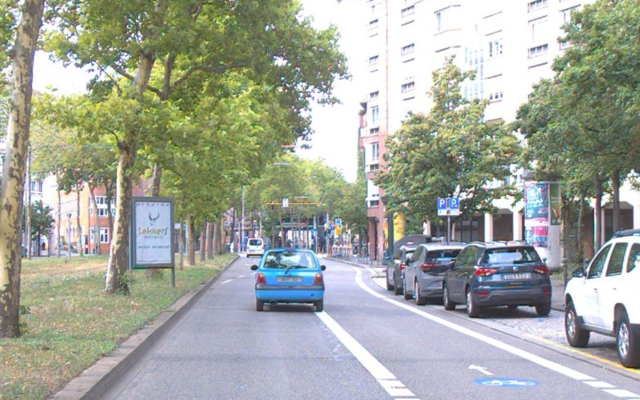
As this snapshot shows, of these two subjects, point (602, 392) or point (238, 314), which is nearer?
point (602, 392)

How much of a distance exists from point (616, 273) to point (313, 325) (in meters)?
6.88

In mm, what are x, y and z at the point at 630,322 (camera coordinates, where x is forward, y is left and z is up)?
(13237, -3899, -1473)

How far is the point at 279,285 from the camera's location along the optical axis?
22935 millimetres

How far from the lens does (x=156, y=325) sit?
1705cm

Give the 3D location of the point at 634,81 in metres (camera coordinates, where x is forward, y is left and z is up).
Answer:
(21.97, -6.49, 2.33)

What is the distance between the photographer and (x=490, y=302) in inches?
855

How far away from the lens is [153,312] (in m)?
19.4

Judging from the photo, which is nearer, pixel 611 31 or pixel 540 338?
pixel 540 338

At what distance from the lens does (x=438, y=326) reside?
64.9ft

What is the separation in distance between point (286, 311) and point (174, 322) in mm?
5036

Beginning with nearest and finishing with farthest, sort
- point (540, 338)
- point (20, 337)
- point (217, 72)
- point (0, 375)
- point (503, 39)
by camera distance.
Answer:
point (0, 375)
point (20, 337)
point (540, 338)
point (217, 72)
point (503, 39)

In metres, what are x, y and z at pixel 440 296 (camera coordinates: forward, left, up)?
(26.96, -3.10, -2.38)

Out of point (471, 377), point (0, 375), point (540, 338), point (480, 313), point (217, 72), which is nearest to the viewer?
point (0, 375)

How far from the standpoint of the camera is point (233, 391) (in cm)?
1070

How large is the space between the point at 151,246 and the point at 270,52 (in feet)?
29.8

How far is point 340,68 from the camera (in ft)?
112

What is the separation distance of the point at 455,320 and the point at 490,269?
1.25m

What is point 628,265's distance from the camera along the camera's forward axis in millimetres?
13591

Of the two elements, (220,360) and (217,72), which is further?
(217,72)

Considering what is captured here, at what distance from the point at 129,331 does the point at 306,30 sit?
66.9 feet

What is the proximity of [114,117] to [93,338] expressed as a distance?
31.5 feet

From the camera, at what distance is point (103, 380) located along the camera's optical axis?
33.7 ft
